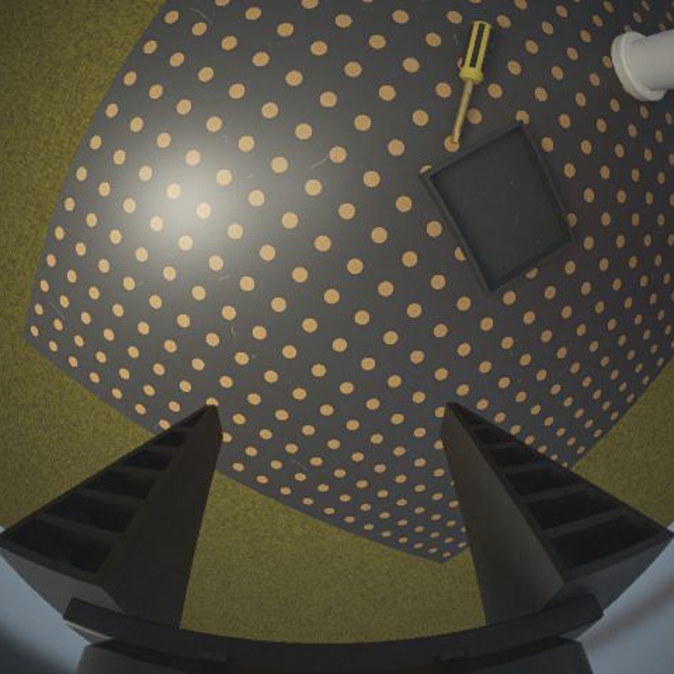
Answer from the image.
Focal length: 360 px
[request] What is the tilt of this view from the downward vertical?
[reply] About 25°
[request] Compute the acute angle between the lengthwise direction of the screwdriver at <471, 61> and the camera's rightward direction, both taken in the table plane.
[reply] About 75°
